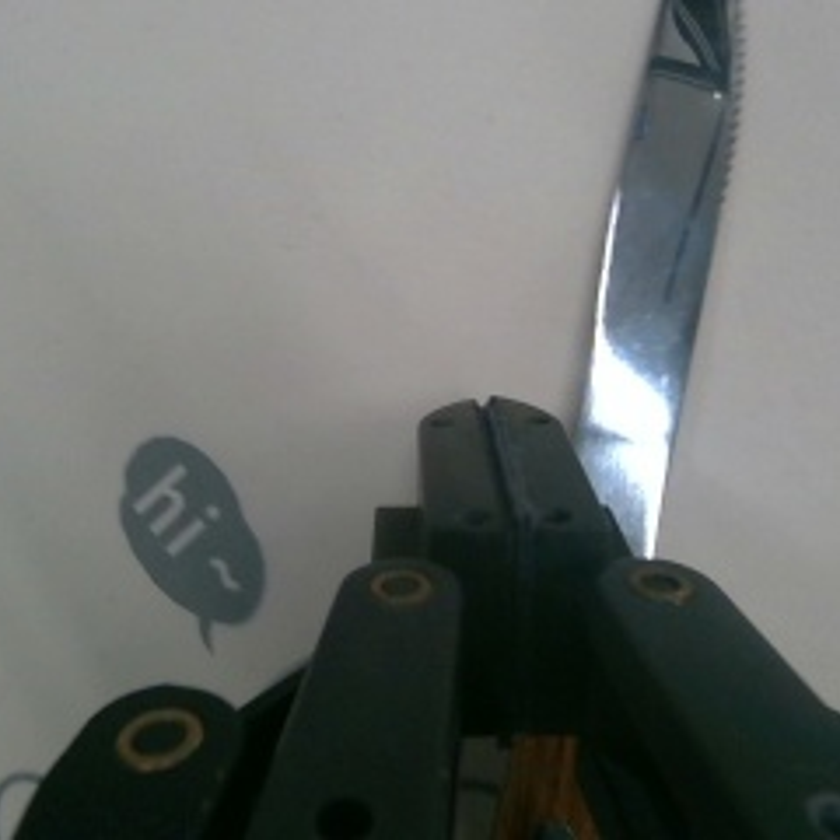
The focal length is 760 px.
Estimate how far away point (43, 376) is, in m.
0.13
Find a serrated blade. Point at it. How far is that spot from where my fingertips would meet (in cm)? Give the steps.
Where the fingertips would meet: pixel (471, 463), depth: about 11.2 cm
Serrated blade: pixel (659, 264), depth: about 11.6 cm
Forward = object depth - fingertip depth = 11.6 - 11.2 = 0.4 cm
Right of the fingertips: about 2.9 cm
Down from the fingertips: about -3.0 cm
Distance = sqrt(forward^2 + right^2 + down^2) = sqrt(0.4^2 + 2.9^2 + (-3.0)^2) = 4.2 cm
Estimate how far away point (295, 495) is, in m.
0.12
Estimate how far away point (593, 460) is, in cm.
11.1
